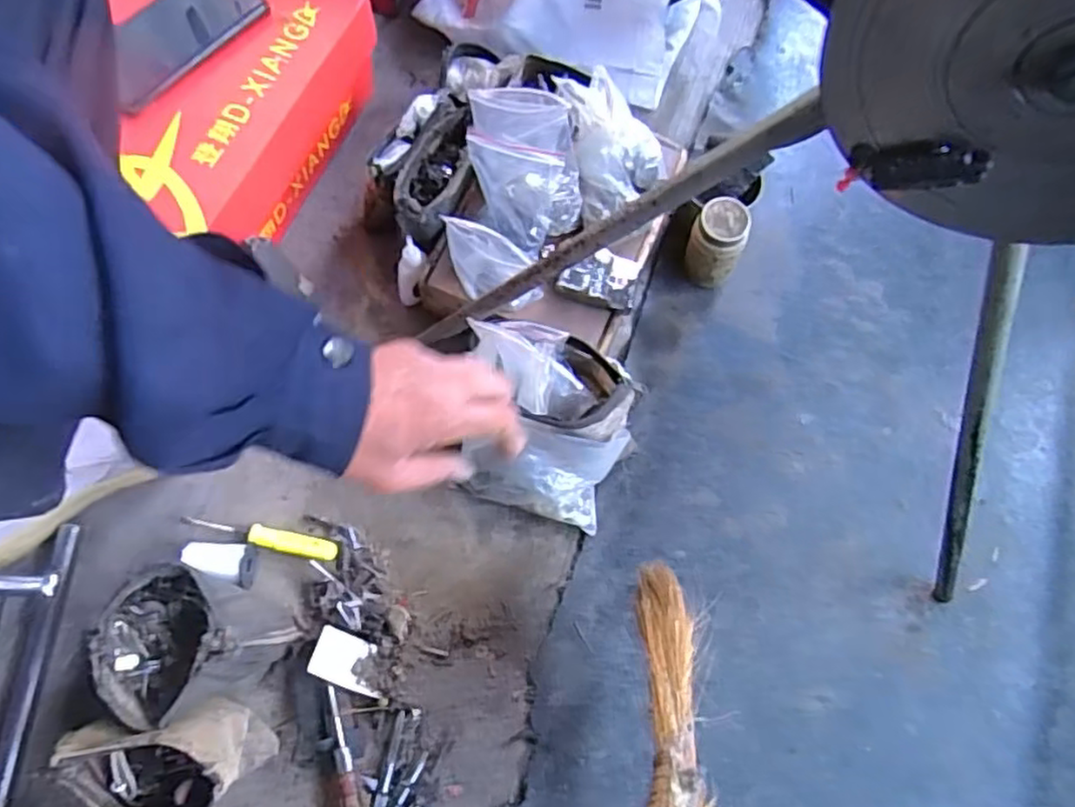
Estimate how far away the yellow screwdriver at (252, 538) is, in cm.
58.3
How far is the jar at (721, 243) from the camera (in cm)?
66.8
